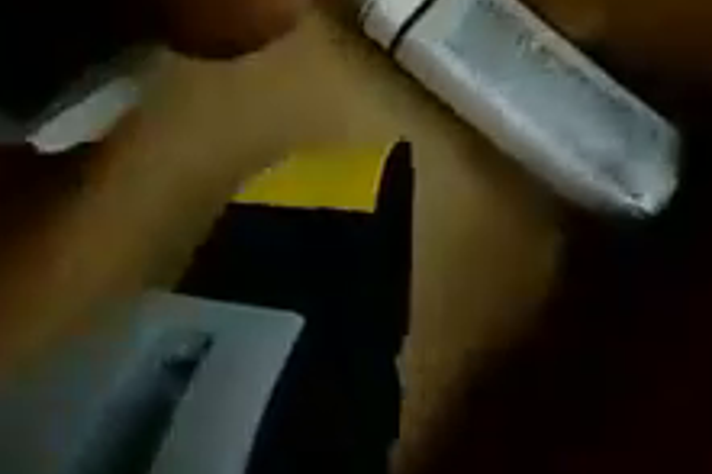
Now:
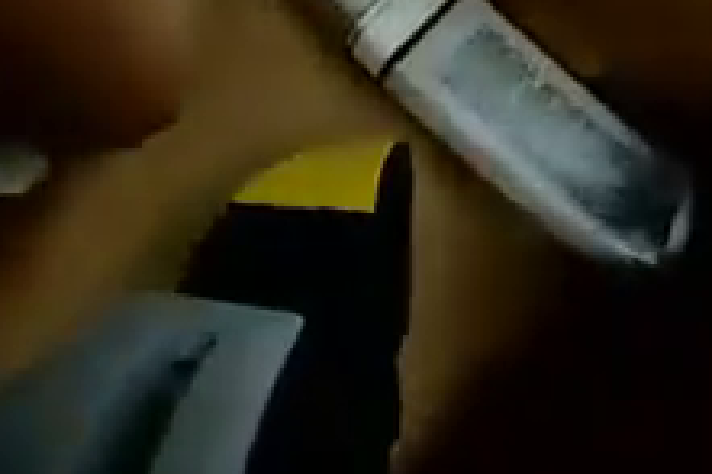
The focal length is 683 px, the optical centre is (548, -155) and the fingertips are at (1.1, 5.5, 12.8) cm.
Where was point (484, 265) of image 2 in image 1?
[486, 227]
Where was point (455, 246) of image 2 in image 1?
[461, 202]
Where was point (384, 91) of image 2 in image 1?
[394, 61]
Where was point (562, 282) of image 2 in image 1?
[561, 243]
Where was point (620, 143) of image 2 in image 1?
[612, 98]
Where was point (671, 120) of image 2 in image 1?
[656, 76]
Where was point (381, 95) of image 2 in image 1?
[391, 65]
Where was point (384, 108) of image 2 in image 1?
[394, 77]
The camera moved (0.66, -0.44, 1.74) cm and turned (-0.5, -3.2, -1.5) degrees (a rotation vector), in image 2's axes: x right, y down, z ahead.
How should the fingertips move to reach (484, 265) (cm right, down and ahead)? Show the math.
Same point in image 1: (486, 227)
Lens distortion: too large to triangulate
Depth ≈ 13.6 cm
Right of the camera ≈ -1.5 cm
Down from the camera ≈ 9.8 cm
Offset = (right, down, depth) − fingertips = (-1.5, 9.8, 13.6) − (1.1, 5.5, 12.8) = (-2.6, 4.3, 0.8) cm
Would the fingertips close on that exact spot? no
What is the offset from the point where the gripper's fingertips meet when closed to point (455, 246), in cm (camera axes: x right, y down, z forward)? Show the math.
Same point in image 1: (461, 202)
Lens distortion: too large to triangulate
Depth ≈ 13.7 cm
Right of the camera ≈ -2.1 cm
Down from the camera ≈ 9.3 cm
Offset = (right, down, depth) − fingertips = (-2.1, 9.3, 13.7) − (1.1, 5.5, 12.8) = (-3.2, 3.8, 0.9) cm
Would the fingertips close on that exact spot? no
